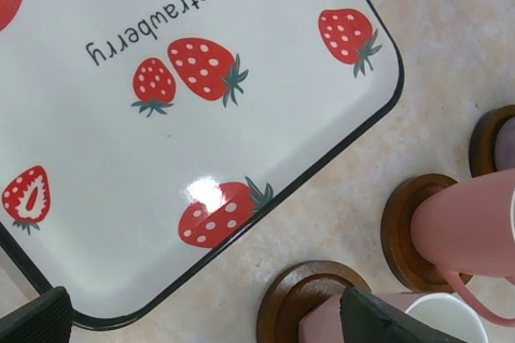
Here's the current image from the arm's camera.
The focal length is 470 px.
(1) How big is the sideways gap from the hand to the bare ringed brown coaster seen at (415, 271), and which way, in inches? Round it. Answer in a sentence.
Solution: Lining my fingers up with the bare ringed brown coaster seen at (415, 271) takes a sideways move of 7 inches to the right.
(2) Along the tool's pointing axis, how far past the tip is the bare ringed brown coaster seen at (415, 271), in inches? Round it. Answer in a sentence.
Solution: In the pointing direction, the distance still to close between the jaws and the bare ringed brown coaster seen at (415, 271) is 6 inches.
